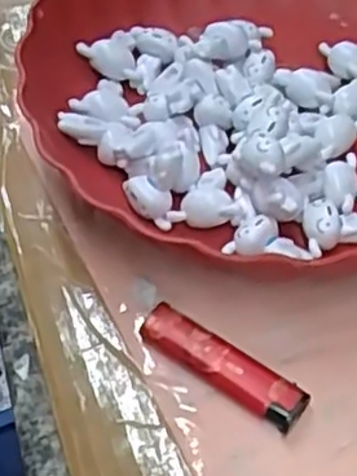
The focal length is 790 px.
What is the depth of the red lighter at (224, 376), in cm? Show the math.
Edges: (147, 316), (300, 416)
Physical span: about 7.5 cm
Apparent span = sqrt((300 - 147)^2 + (416 - 316)^2) = 183 px
Depth = focal length * physical span / apparent span = 790 * 7.5 / 183 = 32.4 cm
